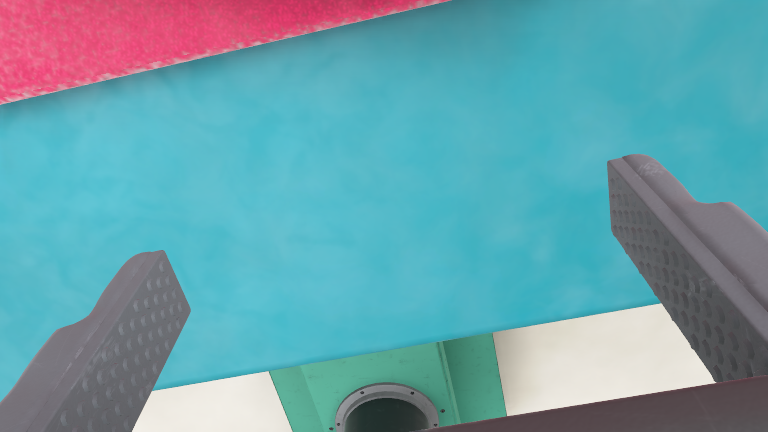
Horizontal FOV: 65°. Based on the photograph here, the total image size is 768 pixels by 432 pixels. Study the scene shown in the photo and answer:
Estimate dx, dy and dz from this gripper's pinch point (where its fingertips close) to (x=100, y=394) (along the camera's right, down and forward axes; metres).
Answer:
(-0.055, 0.028, -0.037)

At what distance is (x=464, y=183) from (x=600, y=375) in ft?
3.842

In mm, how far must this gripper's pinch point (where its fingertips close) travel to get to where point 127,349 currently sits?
64

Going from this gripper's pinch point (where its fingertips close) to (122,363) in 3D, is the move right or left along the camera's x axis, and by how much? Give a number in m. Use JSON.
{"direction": "left", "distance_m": 0.055}

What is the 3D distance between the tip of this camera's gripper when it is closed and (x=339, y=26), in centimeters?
23.2

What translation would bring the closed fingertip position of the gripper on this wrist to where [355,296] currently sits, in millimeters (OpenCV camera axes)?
(-21, 52, 285)

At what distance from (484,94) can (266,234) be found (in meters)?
0.173

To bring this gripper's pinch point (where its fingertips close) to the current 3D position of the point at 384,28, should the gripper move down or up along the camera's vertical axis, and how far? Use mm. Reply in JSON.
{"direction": "up", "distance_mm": 115}

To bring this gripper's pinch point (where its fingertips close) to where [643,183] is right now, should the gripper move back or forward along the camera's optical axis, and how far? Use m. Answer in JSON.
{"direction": "back", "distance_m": 0.025}

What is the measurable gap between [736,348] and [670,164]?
33.0 centimetres

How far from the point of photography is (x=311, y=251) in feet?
1.380

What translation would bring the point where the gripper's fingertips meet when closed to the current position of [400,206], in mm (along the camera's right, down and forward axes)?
(11, -12, 252)

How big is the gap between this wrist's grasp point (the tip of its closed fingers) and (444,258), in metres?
0.274

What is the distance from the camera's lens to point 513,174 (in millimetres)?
393

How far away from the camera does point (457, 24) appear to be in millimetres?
350

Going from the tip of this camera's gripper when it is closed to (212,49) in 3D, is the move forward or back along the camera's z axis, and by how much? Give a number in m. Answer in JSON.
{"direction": "forward", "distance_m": 0.185}

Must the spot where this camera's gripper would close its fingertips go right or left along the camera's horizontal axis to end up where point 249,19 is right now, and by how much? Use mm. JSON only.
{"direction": "left", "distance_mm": 74}

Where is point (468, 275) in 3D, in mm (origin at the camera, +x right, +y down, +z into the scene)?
(60, 42, 429)

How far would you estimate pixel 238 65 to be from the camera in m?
0.362

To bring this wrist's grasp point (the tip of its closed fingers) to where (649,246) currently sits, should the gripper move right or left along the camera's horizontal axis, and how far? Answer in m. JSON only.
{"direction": "right", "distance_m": 0.054}
